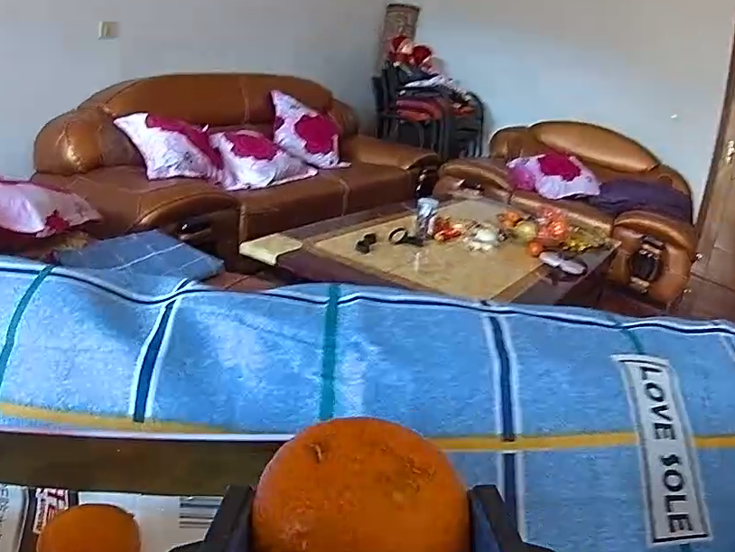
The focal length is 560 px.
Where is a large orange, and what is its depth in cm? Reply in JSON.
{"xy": [361, 537], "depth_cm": 9.8}
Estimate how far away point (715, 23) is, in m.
2.711
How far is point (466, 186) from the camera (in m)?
3.099
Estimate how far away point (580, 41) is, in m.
3.250
